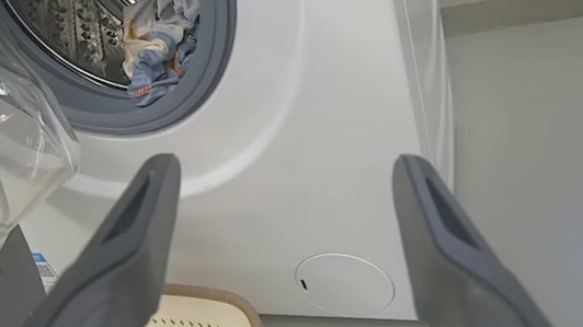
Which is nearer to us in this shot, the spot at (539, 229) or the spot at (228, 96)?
spot at (228, 96)

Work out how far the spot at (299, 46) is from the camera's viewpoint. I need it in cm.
41.7

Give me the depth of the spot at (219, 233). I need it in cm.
56.2

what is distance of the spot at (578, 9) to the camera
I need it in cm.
103.6

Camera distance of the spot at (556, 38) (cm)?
101.5

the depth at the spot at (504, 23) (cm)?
105.5

